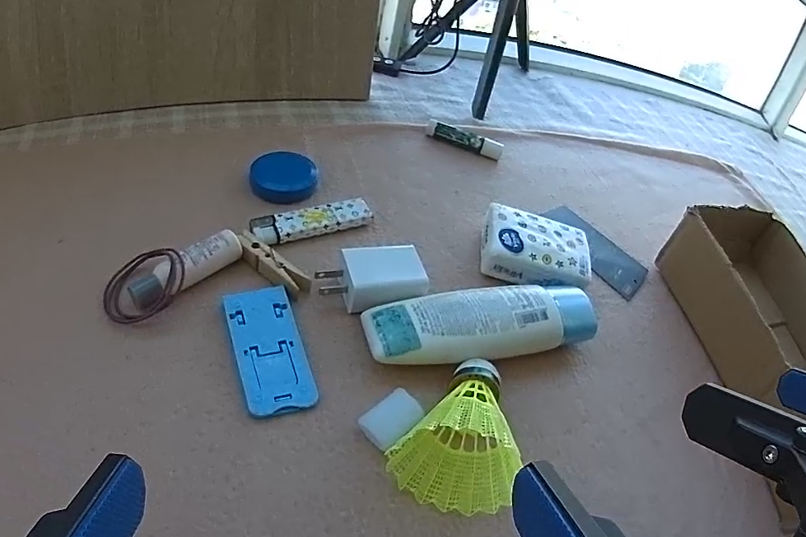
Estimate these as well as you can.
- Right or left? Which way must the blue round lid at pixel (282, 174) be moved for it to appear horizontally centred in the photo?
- Right
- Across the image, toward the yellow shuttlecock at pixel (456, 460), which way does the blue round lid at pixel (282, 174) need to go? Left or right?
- Right
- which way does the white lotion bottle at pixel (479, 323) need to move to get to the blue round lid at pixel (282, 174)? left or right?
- Left
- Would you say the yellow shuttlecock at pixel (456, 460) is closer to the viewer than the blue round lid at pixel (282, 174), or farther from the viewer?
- Closer
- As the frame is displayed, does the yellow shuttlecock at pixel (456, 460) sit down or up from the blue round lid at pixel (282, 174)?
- Down
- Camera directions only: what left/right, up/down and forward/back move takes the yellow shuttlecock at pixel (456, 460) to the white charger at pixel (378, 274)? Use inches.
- Left by 1.1 in; up by 3.5 in; forward by 2.9 in
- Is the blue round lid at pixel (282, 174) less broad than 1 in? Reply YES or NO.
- NO
